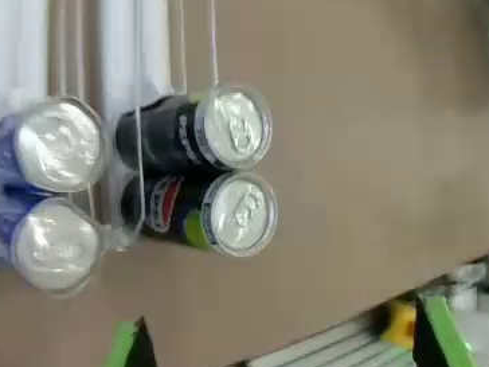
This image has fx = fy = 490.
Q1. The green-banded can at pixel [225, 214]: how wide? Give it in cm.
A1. About 4.6 centimeters.

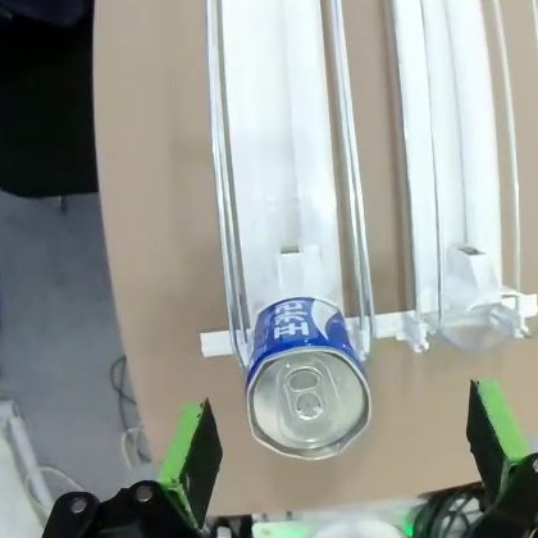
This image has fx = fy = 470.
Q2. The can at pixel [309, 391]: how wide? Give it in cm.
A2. About 4.6 centimeters.

